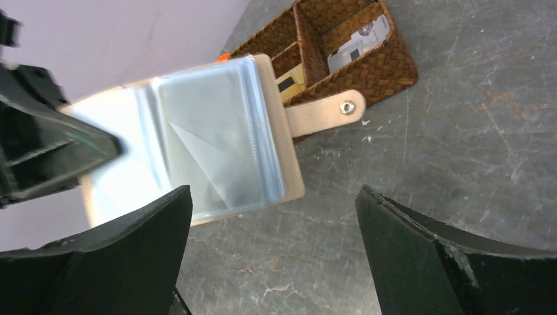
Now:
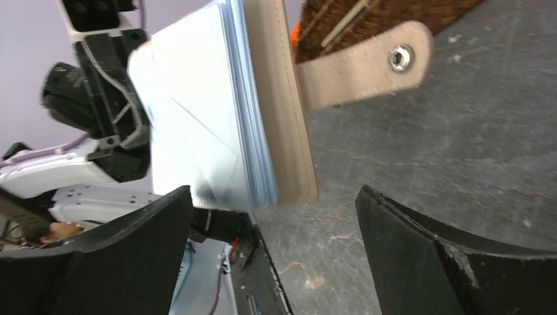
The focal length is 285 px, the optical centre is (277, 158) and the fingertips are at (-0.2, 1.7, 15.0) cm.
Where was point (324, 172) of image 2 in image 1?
[253, 224]
